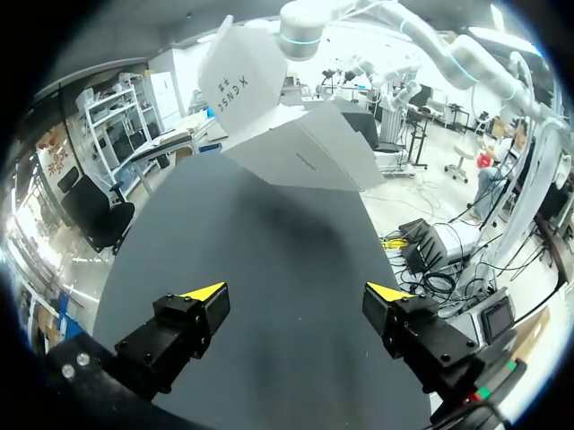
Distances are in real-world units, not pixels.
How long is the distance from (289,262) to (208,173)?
0.483 m

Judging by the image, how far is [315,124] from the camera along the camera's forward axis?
0.156 meters

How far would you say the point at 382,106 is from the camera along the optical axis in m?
1.575

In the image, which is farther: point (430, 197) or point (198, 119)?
point (430, 197)

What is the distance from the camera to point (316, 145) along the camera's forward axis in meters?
0.182

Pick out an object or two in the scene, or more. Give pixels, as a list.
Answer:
- box (287, 134)

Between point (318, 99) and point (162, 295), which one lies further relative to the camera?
point (318, 99)

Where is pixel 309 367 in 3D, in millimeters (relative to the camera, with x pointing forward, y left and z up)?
(203, -19, -202)

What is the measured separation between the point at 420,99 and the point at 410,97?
2.771 meters

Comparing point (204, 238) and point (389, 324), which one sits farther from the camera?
point (204, 238)

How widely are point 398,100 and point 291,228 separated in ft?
5.880

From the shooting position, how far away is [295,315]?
26.3 cm

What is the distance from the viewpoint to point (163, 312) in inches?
2.47

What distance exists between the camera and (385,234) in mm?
1289

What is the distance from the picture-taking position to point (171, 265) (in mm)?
342

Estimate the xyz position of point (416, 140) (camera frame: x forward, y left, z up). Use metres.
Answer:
(2.217, -1.808, 1.224)

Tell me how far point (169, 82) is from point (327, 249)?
14.931 ft

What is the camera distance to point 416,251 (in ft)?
3.374
